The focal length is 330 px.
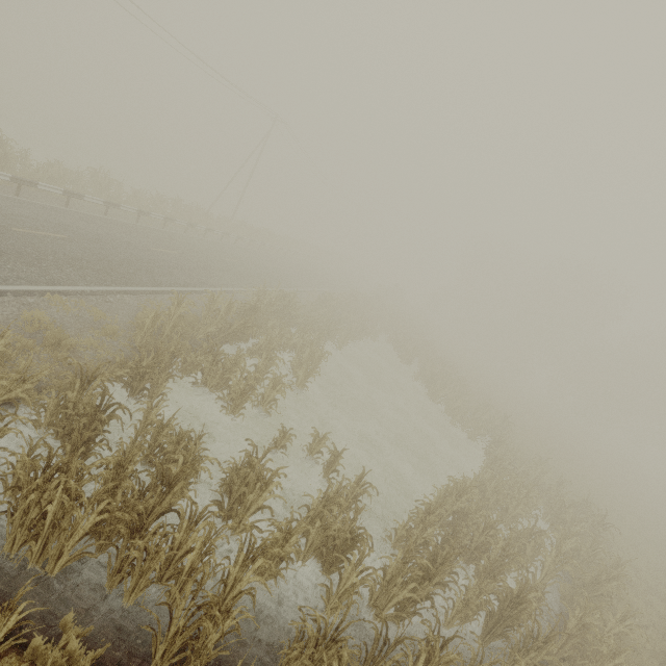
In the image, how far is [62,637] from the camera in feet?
13.7

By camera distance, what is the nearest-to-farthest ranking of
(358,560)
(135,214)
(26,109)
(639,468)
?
(358,560) → (135,214) → (26,109) → (639,468)

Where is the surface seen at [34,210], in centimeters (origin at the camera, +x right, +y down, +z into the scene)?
(-1234, -506, 1378)

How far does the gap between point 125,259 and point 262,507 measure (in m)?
12.5

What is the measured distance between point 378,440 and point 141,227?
698 inches

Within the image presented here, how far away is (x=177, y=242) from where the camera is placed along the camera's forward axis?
20.2 m

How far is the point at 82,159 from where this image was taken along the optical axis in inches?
1214

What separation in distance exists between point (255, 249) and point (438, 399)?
22429mm

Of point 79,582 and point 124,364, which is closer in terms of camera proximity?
point 79,582

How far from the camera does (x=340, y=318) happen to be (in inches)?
972

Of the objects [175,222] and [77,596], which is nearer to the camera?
[77,596]

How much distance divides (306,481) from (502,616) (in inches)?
218

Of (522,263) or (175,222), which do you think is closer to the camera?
(175,222)

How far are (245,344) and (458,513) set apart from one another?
33.9 ft

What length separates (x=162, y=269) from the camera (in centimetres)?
1559

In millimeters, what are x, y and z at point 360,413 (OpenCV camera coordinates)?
(1314, 3843, 15867)

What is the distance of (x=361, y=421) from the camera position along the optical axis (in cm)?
1519

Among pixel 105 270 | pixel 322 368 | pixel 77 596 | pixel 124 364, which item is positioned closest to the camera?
pixel 77 596

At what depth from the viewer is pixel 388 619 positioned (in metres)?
6.67

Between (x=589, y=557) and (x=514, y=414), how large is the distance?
19.9 m

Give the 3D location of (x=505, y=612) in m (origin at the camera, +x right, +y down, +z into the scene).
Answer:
(3.86, 6.26, 7.46)
